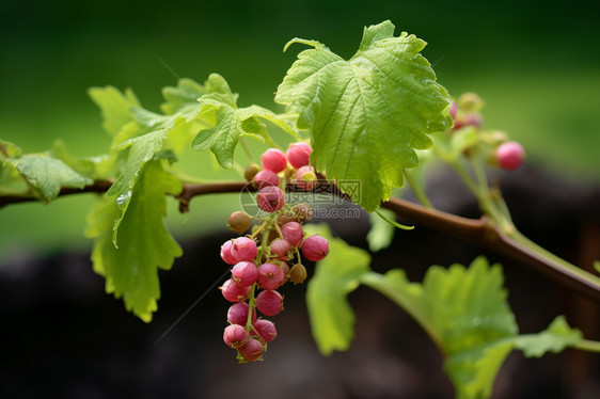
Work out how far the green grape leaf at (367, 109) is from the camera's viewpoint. approx. 31.4 centimetres
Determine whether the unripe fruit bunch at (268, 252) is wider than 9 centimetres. nope
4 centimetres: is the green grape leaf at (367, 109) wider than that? yep
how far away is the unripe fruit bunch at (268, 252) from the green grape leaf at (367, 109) approx. 6.4 centimetres
